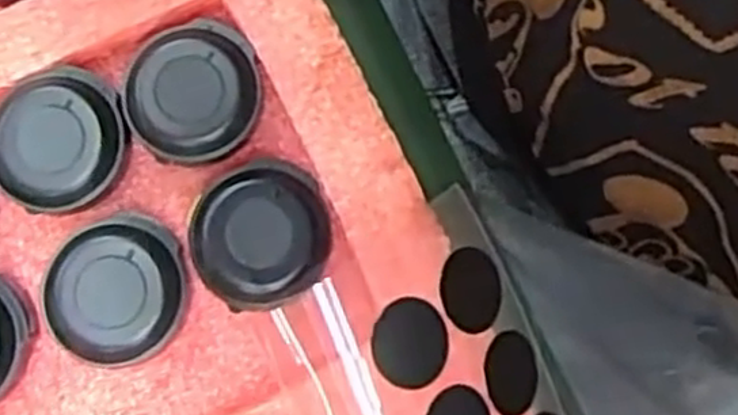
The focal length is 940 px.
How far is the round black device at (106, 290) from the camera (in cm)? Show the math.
Edges: (117, 214), (116, 366)
Real size ≈ 3.1 cm
Size in the image = √((117 - 116)² + (366 - 214)²) = 152 px
Distance = focal length · real size / size in the image = 940 · 3.1 / 152 = 19.2 cm
